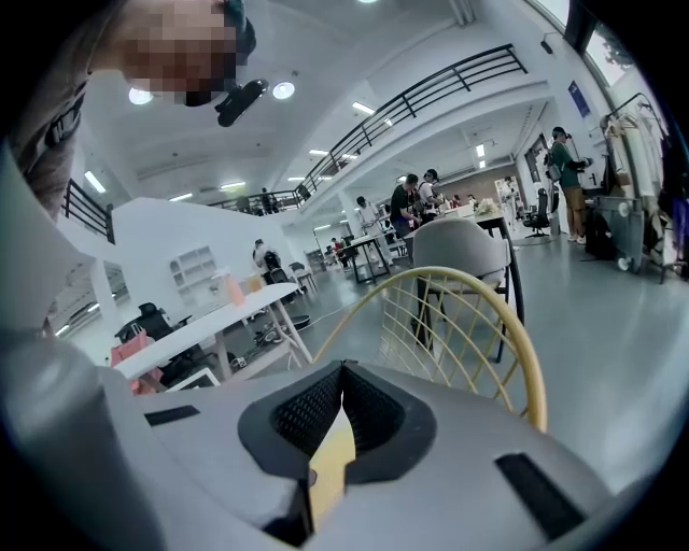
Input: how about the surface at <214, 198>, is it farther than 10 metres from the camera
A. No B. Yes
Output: A. No
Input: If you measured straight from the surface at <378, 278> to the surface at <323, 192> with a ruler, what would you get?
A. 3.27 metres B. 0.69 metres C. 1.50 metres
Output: A. 3.27 metres
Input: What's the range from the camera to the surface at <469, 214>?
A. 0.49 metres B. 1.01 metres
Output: B. 1.01 metres
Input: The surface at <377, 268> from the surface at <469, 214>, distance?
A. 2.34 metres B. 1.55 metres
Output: A. 2.34 metres
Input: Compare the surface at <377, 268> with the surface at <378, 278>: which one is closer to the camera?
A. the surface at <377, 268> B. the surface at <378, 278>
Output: B. the surface at <378, 278>
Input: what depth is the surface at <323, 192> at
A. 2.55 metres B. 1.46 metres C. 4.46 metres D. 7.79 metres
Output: C. 4.46 metres
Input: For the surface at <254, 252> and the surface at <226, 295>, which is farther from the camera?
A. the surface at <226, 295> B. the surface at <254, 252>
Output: B. the surface at <254, 252>
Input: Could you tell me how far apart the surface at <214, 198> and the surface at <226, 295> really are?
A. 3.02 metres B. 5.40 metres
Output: B. 5.40 metres
